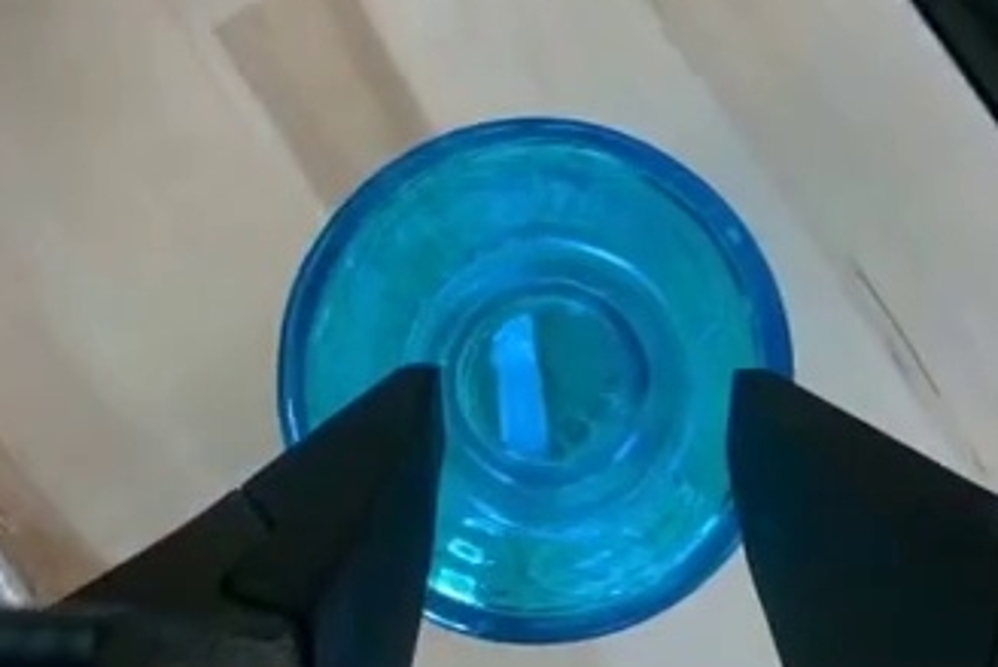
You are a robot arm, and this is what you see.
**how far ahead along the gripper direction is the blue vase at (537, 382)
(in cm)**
1.6 cm

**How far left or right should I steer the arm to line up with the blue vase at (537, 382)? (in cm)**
0.6 cm left

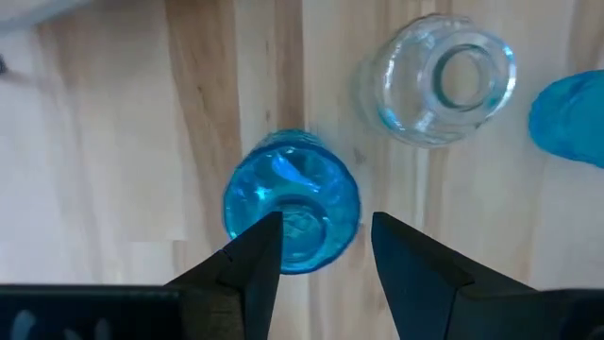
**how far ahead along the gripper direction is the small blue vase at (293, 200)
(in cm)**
1.7 cm

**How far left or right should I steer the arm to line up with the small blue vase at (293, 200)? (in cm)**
1.5 cm left

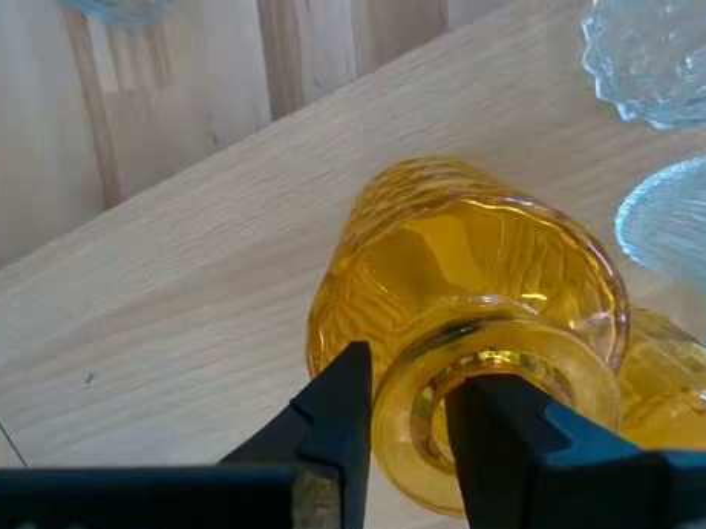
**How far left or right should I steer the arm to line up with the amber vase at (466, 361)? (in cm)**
0.8 cm right

